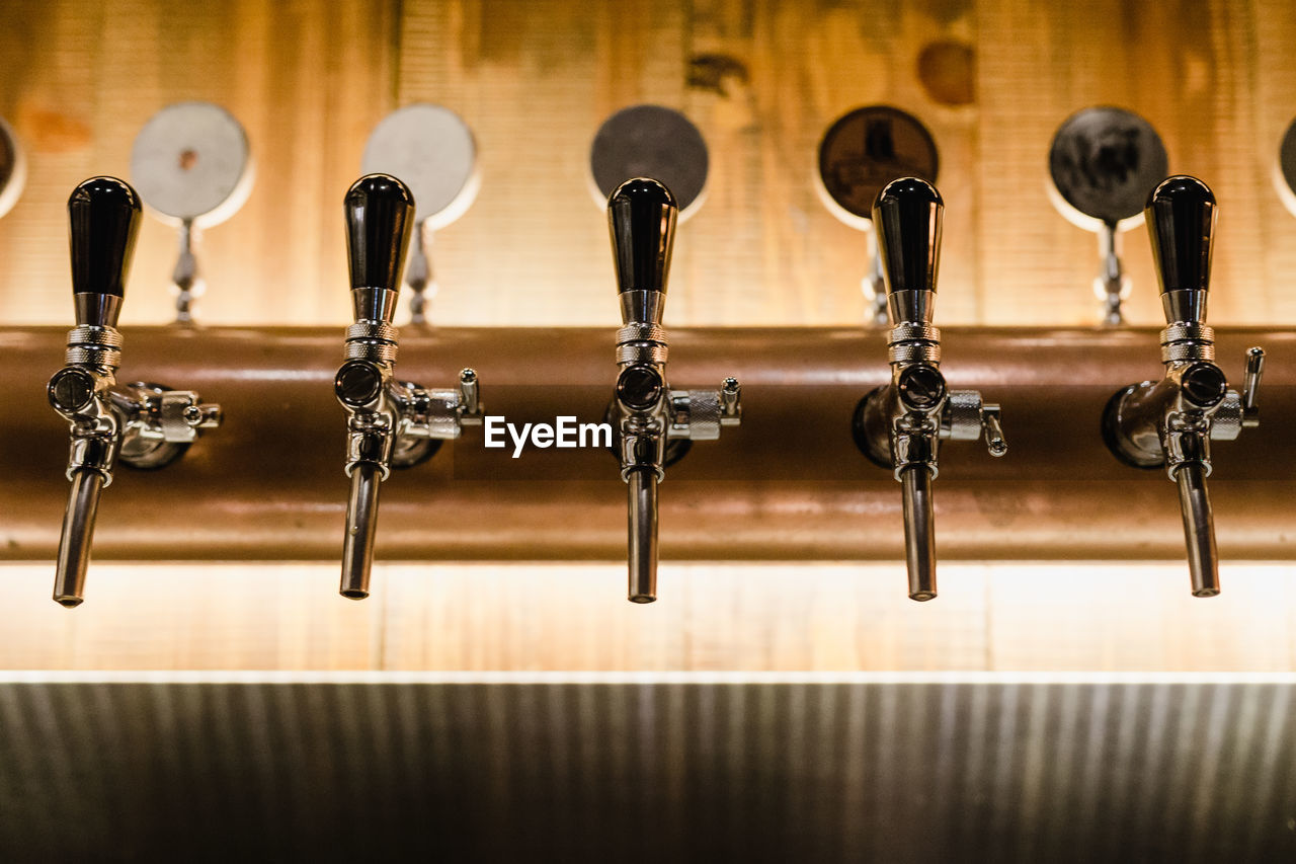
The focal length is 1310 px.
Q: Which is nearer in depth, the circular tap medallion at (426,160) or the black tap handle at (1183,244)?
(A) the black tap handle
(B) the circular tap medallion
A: A
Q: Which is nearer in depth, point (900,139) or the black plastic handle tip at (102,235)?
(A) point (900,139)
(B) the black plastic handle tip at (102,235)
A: B
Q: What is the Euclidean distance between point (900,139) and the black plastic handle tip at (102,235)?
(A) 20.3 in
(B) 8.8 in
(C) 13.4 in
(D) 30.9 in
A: A
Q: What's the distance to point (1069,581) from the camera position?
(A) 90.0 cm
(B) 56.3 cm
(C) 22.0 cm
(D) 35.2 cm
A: A
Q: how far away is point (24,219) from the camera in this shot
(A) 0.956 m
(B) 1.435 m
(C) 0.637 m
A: A
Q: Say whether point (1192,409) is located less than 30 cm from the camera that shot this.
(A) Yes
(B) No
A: B
